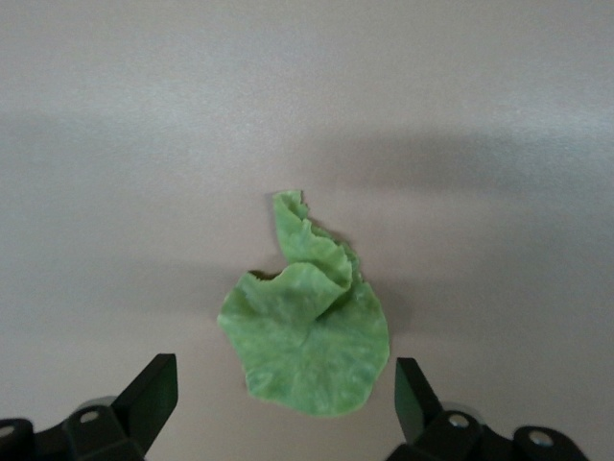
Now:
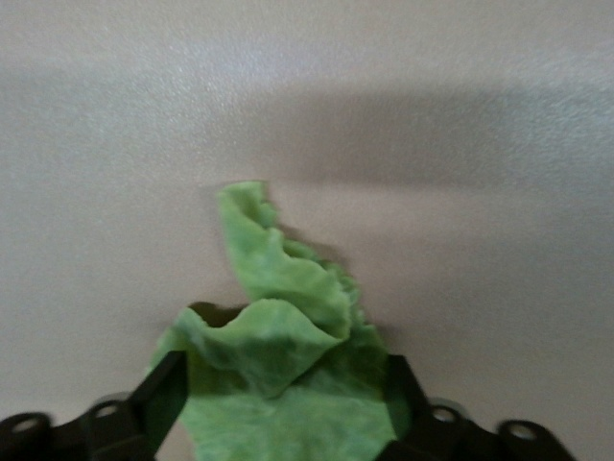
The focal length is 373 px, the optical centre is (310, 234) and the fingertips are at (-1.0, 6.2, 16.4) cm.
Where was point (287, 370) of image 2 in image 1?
[311, 311]
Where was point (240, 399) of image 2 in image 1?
[280, 333]
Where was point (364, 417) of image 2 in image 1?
[364, 347]
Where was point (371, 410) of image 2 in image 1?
[368, 340]
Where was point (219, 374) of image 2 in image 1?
[266, 316]
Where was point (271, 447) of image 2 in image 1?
[300, 370]
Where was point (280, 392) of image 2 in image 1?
[307, 325]
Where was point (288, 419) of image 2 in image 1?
[311, 345]
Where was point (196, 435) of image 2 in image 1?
[247, 365]
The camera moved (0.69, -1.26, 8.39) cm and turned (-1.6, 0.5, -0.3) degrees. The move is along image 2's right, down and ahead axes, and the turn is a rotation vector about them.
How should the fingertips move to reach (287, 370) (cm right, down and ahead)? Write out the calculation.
In image 1: (311, 311)
Lens distortion: small
Corrected for the turn = (311, 311) rotated by (1.6, -0.5, 0.3) degrees = (307, 300)
Shift in y = 300 − 370 = -70 px
Pixels from centre = 300 − 234 = 66 px
Depth = (focal length × move down − pixels from centre × move ahead) ÷ shift = (373 × (-1.26) − 66 × 8.39) ÷ (-70) = (-469.98 − 553.74) ÷ (-70) = -1023.72 ÷ (-70) = 14.6 cm
Right of the camera = (x − centre x) × depth ÷ focal length = (287 − 310) × 14.6 ÷ 373 = -0.9 cm
Down from the camera = (y − centre y) × depth ÷ focal length = (370 − 234) × 14.6 ÷ 373 = 5.3 cm
Offset = (right, down, depth) − fingertips = (-0.9, 5.3, 14.6) − (-1.0, 6.2, 16.4) = (0.1, -0.9, -1.8) cm
Would the fingertips close on that exact spot? maybe
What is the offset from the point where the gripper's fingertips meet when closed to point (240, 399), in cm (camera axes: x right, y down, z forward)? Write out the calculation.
In image 1: (280, 333)
Lens distortion: small
Corrected for the turn = (280, 333) rotated by (1.6, -0.5, 0.3) degrees = (276, 322)
Shift in y = 322 − 399 = -77 px
Pixels from centre = 322 − 234 = 88 px
Depth = (focal length × move down − pixels from centre × move ahead) ÷ shift = (373 × (-1.26) − 88 × 8.39) ÷ (-77) = (-469.98 − 738.32) ÷ (-77) = -1208.3 ÷ (-77) = 15.7 cm
Right of the camera = (x − centre x) × depth ÷ focal length = (240 − 310) × 15.7 ÷ 373 = -2.9 cm
Down from the camera = (y − centre y) × depth ÷ focal length = (399 − 234) × 15.7 ÷ 373 = 6.9 cm
Offset = (right, down, depth) − fingertips = (-2.9, 6.9, 15.7) − (-1.0, 6.2, 16.4) = (-1.9, 0.7, -0.7) cm
Would the fingertips close on that exact spot? yes
